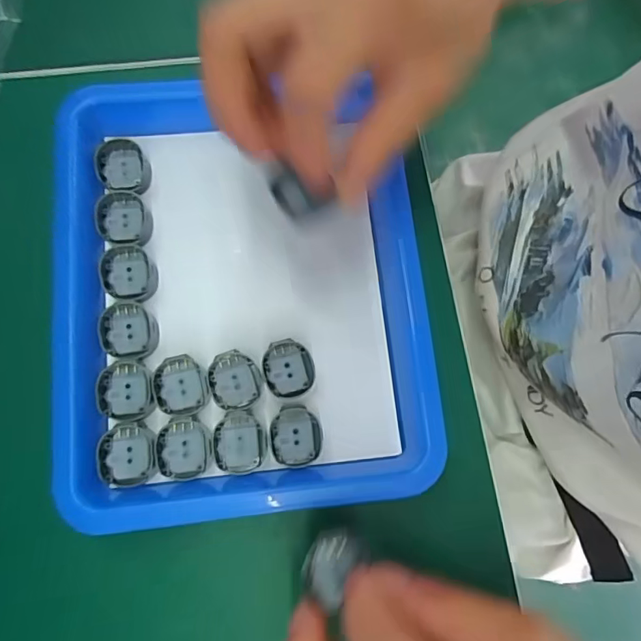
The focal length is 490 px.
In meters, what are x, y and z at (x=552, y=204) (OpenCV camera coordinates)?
(0.142, -0.071, 0.297)

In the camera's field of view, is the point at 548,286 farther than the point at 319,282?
Yes

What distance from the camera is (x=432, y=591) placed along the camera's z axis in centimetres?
17.4

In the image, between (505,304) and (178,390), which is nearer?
(178,390)

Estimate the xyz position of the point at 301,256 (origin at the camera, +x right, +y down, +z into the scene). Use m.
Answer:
(-0.010, -0.032, 0.245)

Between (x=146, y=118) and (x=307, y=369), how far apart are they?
160mm

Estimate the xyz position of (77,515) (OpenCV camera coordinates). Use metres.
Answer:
(-0.104, 0.084, 0.210)

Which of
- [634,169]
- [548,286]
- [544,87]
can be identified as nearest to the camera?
[634,169]

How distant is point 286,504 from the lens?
0.706 feet

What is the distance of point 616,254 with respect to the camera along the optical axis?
0.800ft

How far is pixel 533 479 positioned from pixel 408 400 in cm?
15.2

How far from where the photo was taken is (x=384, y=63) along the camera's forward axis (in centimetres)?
17.4

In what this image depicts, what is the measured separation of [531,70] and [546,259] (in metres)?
0.283

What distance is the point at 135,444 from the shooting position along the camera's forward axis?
23.1 centimetres

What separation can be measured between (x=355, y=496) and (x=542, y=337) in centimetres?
13.4

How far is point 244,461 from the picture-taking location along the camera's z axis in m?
0.231

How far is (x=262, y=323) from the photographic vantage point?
24.6 cm

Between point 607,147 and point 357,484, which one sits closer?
point 357,484

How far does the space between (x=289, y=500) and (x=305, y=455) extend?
0.024m

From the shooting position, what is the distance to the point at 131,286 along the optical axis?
24.7cm

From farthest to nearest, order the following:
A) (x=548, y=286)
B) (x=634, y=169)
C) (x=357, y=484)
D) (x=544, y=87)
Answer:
(x=544, y=87), (x=548, y=286), (x=634, y=169), (x=357, y=484)

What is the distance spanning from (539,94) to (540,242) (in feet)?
0.896

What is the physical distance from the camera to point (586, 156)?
0.276m
